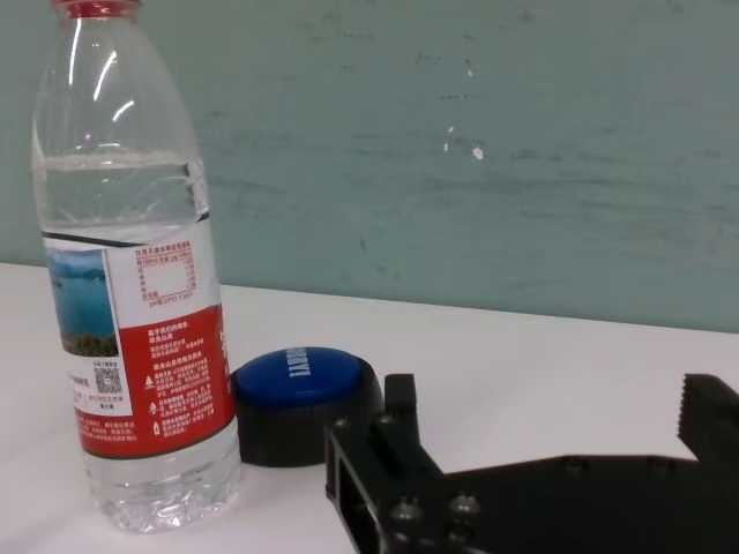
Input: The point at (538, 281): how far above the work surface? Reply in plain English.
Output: Measured up from the work surface, the point at (538, 281) is at 2.6 cm.
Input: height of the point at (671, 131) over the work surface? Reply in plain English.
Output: The point at (671, 131) is 13.6 cm above the work surface.
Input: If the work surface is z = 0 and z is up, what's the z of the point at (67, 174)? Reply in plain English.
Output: Relative to the work surface, the height of the point at (67, 174) is 14.9 cm.
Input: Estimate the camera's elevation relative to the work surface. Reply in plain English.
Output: The camera is 17.2 cm above the work surface.
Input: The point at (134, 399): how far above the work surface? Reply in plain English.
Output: The point at (134, 399) is 6.3 cm above the work surface.
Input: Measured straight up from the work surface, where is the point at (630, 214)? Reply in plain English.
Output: Relative to the work surface, the height of the point at (630, 214) is 7.9 cm.
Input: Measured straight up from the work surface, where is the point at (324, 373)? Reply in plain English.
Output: Relative to the work surface, the height of the point at (324, 373) is 3.8 cm.
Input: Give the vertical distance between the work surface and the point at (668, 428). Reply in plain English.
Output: Relative to the work surface, the height of the point at (668, 428) is 0.0 cm.
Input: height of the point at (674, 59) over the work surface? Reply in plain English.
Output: The point at (674, 59) is 18.2 cm above the work surface.
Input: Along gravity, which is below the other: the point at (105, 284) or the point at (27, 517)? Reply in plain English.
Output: The one that's lower is the point at (27, 517).
